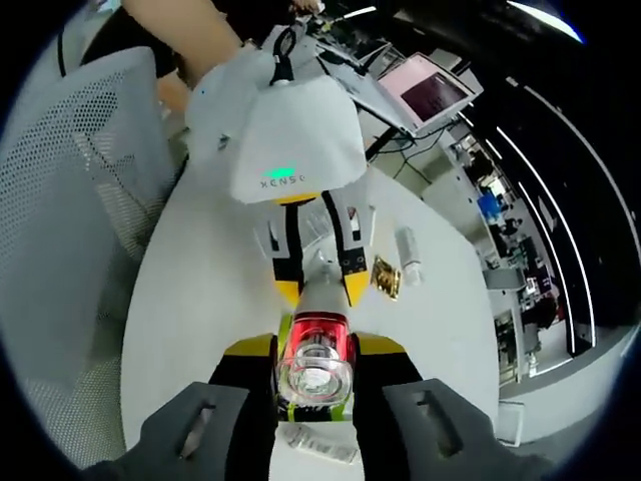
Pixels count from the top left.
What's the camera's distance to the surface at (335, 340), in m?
From the lens, the surface at (335, 340) is about 0.11 metres away.
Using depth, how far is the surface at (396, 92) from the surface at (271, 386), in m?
distance from the surface at (396, 92) to the surface at (271, 386) is roughly 0.77 metres
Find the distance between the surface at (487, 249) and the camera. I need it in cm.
The camera sees the surface at (487, 249) at a depth of 201 centimetres.
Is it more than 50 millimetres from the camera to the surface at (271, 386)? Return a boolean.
true
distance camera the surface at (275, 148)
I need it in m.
The camera sees the surface at (275, 148) at a depth of 0.08 metres.
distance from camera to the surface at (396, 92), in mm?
In camera coordinates, the surface at (396, 92) has a depth of 533 millimetres.
